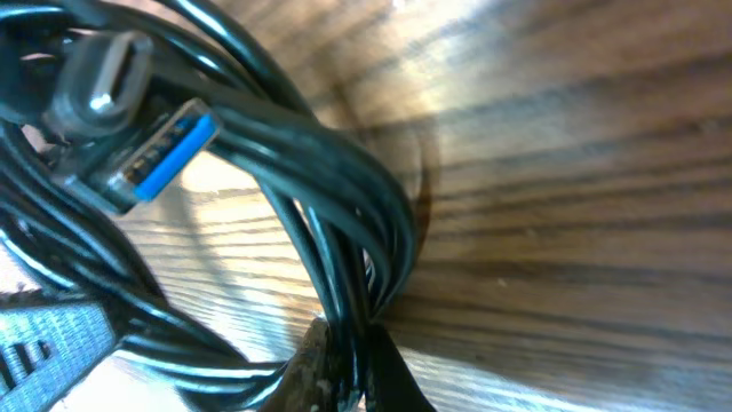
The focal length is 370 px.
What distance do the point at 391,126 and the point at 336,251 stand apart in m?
0.028

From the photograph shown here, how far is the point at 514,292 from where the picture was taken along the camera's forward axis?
2.89 inches

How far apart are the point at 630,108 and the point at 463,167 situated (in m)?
0.027

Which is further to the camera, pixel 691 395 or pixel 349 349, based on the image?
pixel 349 349

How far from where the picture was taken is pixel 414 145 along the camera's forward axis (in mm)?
74

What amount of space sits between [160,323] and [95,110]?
0.280 feet

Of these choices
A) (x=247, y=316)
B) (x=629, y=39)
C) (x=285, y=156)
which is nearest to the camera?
(x=629, y=39)

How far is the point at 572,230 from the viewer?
63mm

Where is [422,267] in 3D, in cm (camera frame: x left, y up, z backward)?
(-1.3, -1.4, -8.4)

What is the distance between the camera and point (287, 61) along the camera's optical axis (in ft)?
0.273

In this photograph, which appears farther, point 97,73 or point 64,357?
point 64,357

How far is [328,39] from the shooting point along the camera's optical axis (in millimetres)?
75

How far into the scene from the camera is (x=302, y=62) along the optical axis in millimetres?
81

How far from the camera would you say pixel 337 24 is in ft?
0.240

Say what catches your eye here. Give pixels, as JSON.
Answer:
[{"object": "cables", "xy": [342, 182]}]

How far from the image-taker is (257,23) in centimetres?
8.4

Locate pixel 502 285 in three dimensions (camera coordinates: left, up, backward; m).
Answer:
(-0.028, -0.016, -0.074)

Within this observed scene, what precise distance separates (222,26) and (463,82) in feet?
0.163
